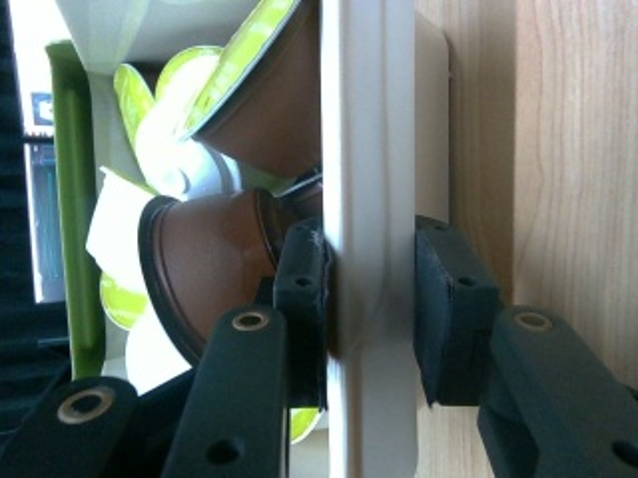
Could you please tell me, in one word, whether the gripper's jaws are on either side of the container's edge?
Yes
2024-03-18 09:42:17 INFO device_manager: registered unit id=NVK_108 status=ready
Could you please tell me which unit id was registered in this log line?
The registered unit id is NVK_108.
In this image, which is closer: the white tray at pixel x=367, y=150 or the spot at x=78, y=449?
the spot at x=78, y=449
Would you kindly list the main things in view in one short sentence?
I can see a black gripper, a pale container with brown cups and white and green items inside, and a light surface beside it.
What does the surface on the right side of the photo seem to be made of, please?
Light-coloured wood
